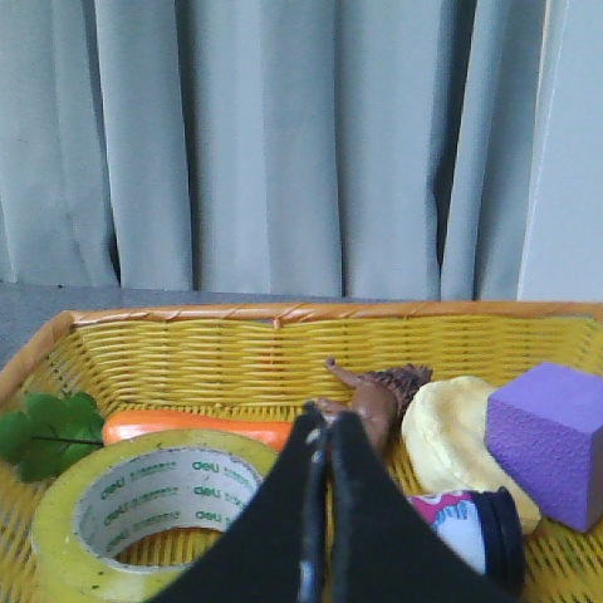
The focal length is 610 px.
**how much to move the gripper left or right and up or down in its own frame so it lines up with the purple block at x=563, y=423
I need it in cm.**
Right by 11.9 cm, down by 10.0 cm

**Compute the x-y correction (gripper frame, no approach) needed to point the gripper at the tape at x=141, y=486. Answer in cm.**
Left by 9.1 cm, down by 13.0 cm

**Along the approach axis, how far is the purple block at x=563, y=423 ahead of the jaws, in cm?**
16.4 cm

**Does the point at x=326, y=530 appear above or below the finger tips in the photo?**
Below

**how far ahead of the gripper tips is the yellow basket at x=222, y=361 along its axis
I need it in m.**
0.287 m

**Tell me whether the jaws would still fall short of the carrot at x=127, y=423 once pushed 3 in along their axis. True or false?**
True

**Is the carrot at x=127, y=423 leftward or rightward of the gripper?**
Left

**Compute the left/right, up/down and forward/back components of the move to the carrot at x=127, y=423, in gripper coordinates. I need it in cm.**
Left by 10.9 cm, down by 12.2 cm, forward by 20.1 cm

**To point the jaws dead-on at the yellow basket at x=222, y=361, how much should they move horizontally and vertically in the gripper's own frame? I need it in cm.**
Left by 6.9 cm, down by 12.8 cm

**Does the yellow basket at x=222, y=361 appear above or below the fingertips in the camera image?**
Above

